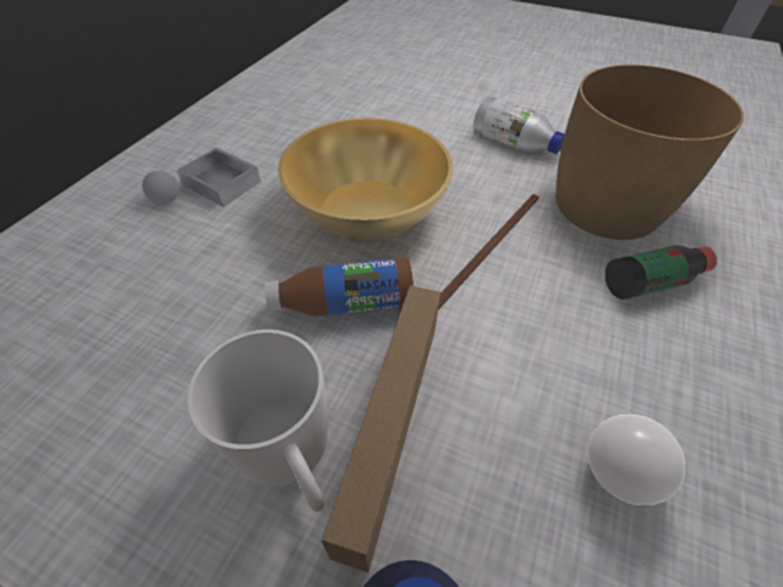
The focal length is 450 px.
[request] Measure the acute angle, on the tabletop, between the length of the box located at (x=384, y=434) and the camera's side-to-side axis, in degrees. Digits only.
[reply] 74
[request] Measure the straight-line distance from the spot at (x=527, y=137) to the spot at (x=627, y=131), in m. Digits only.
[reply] 0.204
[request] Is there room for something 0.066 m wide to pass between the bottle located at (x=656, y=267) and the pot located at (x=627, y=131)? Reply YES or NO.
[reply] NO
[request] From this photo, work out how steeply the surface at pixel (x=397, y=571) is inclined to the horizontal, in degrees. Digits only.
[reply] 66
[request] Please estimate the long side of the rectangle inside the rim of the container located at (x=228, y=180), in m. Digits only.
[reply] 0.071
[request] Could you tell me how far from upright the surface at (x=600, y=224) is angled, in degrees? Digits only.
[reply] 13
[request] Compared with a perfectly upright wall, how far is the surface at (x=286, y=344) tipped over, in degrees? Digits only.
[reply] 2
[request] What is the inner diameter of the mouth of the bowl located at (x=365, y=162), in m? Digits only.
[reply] 0.196
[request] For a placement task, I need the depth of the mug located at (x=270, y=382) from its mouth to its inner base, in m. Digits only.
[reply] 0.095
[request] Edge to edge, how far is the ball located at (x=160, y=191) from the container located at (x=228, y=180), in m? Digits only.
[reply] 0.013
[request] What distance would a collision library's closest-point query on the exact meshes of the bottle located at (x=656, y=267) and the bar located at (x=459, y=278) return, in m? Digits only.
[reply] 0.120
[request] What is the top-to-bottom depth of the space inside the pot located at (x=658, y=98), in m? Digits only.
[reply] 0.144
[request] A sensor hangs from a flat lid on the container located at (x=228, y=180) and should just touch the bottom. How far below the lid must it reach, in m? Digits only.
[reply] 0.019
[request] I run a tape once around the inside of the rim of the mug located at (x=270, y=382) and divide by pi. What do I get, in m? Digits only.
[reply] 0.087
